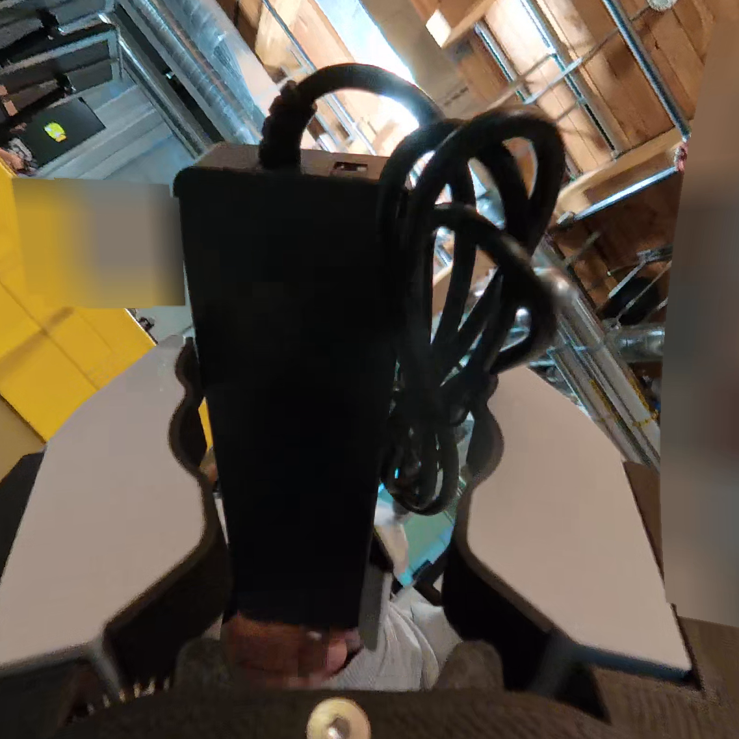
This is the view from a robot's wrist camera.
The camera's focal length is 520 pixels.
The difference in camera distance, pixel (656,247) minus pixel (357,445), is 3169 mm.
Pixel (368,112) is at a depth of 4401 mm.
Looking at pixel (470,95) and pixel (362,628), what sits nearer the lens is pixel (362,628).
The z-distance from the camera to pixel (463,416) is 116 mm.
